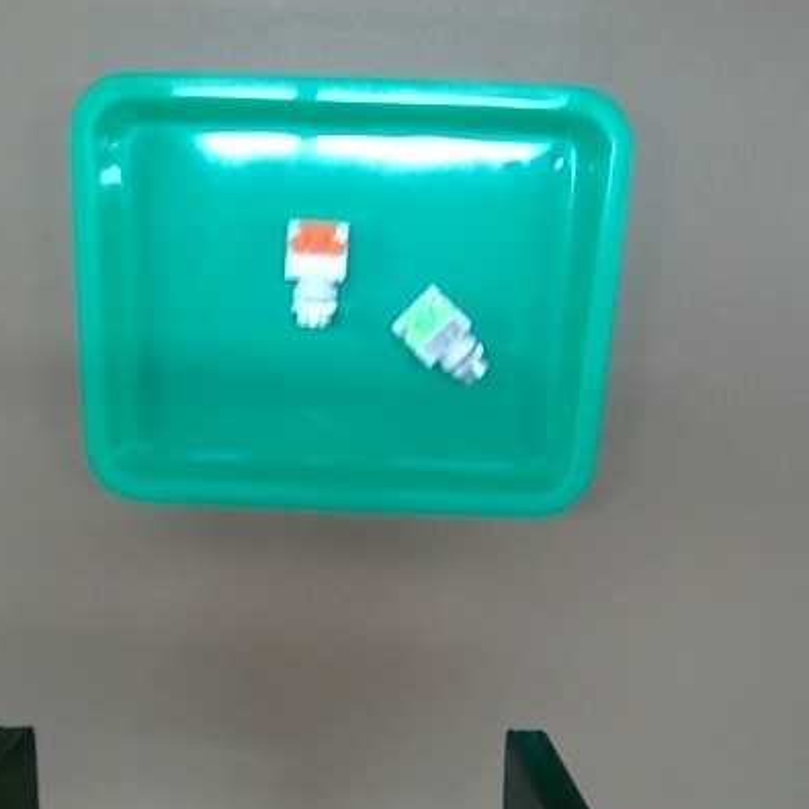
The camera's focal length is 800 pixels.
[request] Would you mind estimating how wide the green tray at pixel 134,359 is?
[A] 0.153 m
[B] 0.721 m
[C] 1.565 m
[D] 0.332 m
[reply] [D]
